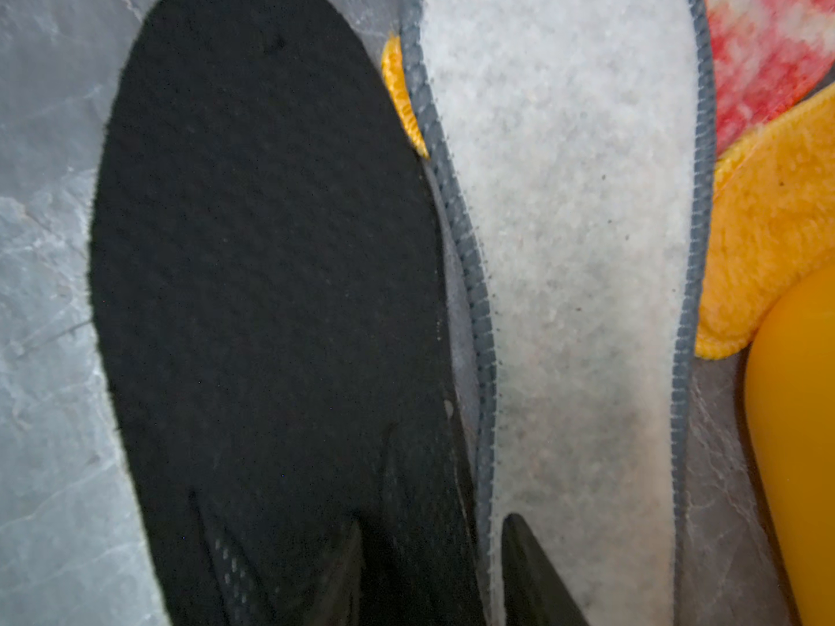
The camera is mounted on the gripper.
Prompt: Measure the sideways offset of the felt insole at (560, 85) from the jaws. Report lengths in centimetres.
Response: 3.4 to the right

Prompt: How far off is the black insole at (267, 263) from the fingertips in each gripper direction in centimetres?
Response: 3.8 to the left / 5.8 up / 2.7 forward

Prompt: What is the forward (approach-axis) distance from the jaw tips to the felt insole at (560, 85) in centimetres? Digits only.
Response: 5.2

